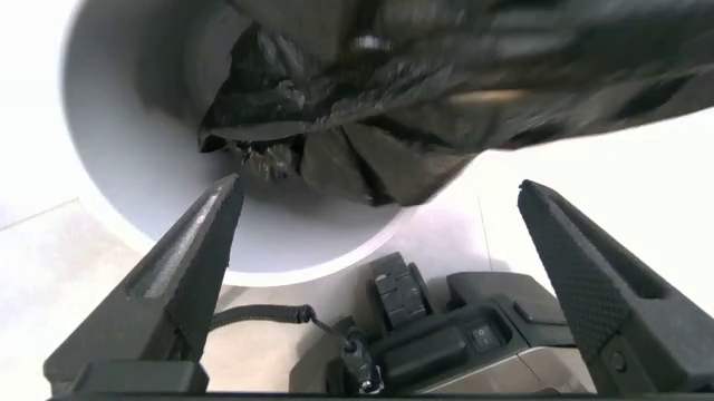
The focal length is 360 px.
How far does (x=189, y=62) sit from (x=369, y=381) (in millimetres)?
399

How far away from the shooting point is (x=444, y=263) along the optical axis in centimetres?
63.9

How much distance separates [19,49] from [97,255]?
10.42 inches

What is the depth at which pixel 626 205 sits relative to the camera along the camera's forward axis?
0.678m

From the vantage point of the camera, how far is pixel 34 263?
0.484 meters

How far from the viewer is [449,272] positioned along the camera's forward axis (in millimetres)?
646

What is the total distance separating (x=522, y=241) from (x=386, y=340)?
35.5 cm

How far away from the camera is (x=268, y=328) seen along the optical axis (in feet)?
2.131

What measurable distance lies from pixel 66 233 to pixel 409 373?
471 millimetres

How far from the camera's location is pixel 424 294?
0.531 meters

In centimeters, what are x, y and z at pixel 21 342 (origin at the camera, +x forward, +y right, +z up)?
(54.0, -49.3, -21.3)

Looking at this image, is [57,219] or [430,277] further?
[430,277]

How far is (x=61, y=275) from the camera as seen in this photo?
50.1 centimetres

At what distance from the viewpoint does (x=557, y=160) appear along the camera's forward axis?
2.047ft

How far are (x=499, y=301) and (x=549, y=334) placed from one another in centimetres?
6.5

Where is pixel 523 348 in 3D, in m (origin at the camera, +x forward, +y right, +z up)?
(0.393, 0.189, -0.162)

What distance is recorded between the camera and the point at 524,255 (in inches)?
26.89

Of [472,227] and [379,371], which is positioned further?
[472,227]

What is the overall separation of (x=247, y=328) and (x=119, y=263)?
0.235 m

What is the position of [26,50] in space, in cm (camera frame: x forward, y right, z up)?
(37.1, -33.3, 15.4)
